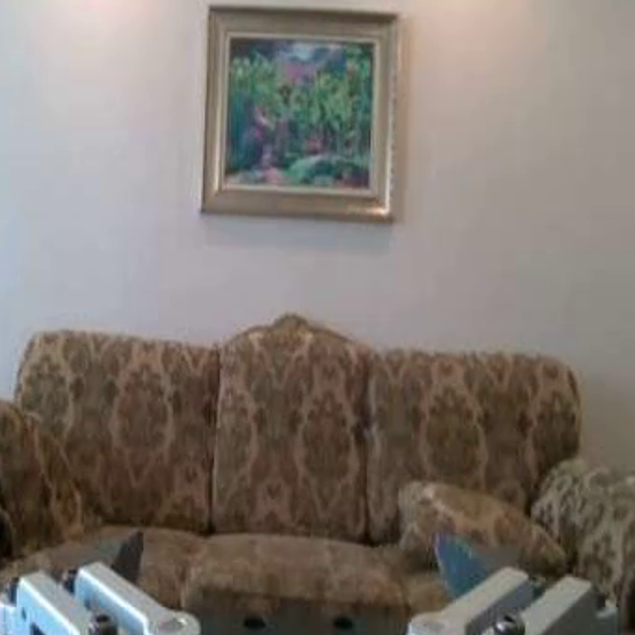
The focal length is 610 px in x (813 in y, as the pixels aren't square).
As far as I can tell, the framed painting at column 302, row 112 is 8.2 ft from the camera.
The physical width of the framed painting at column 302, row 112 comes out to 2.6 ft.
